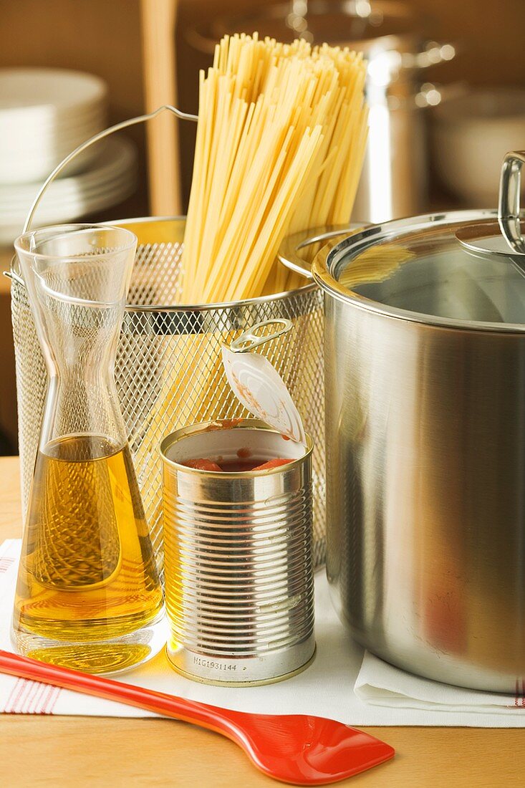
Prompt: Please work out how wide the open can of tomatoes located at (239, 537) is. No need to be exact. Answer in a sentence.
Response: The estimated width of the open can of tomatoes located at (239, 537) is 0.07 meters.

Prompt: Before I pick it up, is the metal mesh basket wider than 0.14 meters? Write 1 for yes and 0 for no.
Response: 1

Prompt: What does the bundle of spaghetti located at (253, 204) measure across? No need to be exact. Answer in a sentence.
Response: The breadth of the bundle of spaghetti located at (253, 204) is about 0.09 meters.

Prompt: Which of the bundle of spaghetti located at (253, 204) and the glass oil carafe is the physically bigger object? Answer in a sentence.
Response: Of the bundle of spaghetti located at (253, 204) and the glass oil carafe, the bigger one in real life is the bundle of spaghetti.

